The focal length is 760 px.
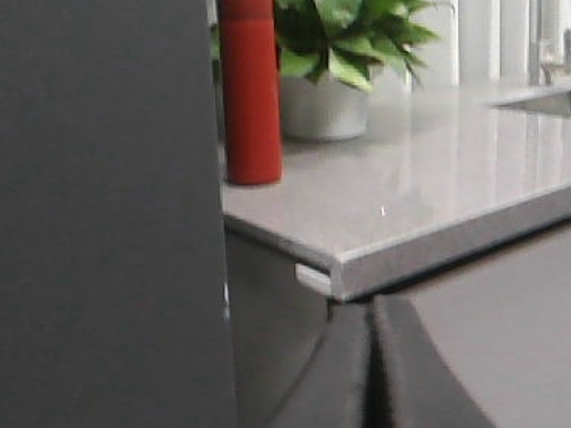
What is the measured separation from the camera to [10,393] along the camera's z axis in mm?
527

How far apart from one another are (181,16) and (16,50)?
4.42 inches

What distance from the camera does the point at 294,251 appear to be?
0.76 m

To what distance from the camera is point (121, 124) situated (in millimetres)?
528

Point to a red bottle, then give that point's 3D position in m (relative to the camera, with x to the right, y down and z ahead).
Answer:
(251,84), at (-0.041, -0.156, 0.908)

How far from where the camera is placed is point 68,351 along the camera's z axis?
1.785 feet

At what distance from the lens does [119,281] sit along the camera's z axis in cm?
55.4

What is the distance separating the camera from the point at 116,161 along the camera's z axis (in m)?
0.53

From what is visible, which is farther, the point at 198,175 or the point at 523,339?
the point at 523,339

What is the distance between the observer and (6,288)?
1.671ft

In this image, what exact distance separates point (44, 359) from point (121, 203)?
0.367ft

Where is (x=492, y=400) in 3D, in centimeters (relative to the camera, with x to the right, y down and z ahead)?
(24.1, 21.7, 88.7)

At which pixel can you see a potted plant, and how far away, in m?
(322,5), 1.020 m

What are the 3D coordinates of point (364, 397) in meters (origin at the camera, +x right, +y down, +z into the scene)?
(0.009, 0.021, 0.088)

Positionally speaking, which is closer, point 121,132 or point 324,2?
point 121,132

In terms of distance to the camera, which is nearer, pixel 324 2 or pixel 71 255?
pixel 71 255

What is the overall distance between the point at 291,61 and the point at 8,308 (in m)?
0.64

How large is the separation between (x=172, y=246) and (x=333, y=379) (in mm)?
490

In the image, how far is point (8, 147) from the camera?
1.604 feet
